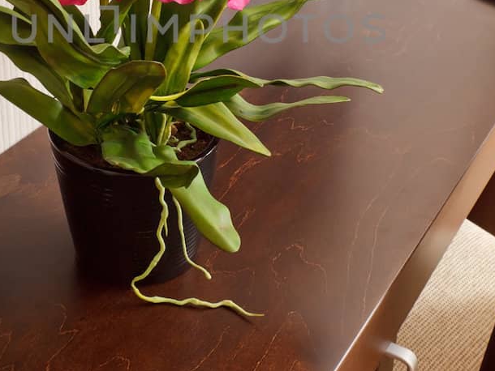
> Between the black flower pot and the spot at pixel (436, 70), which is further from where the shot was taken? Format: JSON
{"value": "spot at pixel (436, 70)"}
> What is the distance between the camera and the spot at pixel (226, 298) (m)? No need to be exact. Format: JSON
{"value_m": 1.3}
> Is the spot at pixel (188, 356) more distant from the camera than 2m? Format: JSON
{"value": false}
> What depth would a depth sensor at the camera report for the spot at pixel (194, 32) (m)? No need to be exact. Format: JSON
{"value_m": 1.3}
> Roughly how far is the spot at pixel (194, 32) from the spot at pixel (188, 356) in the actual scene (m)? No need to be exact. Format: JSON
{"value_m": 0.3}
